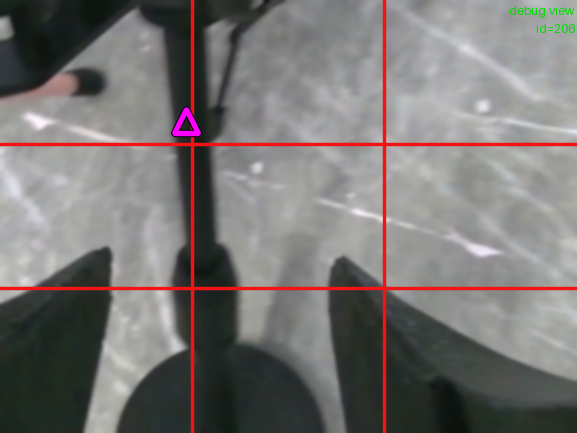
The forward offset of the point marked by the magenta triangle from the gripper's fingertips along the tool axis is 0.026 m.
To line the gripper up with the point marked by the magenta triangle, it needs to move 0.009 m to the left.
